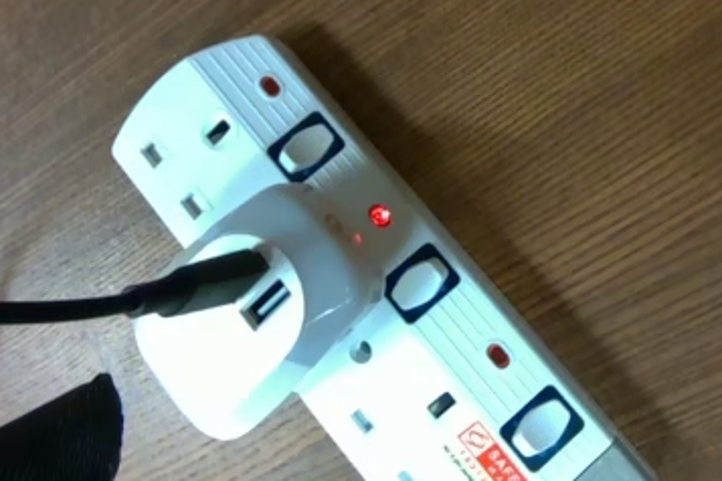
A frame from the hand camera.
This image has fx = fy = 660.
how much further forward from the jaw tips to the white power strip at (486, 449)
I need it in millimeters. Answer in JSON.
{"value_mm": 67}
Given the wrist camera frame, should the end effector be moved up or down to point directly at the white power strip? Answer in JSON.
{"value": "down"}
For alignment with the white plug at (237, 350), would you move the gripper left or right? Answer in JSON.
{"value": "left"}
quick check: the white power strip left or right of the tool tip
Answer in JSON.
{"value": "right"}
How much does the wrist need to advance for the fingertips to be even with the red light at (383, 217) (millimeters)? Answer in JSON.
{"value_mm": 105}
The red light at (383, 217): left or right of the hand? Answer in JSON.
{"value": "left"}
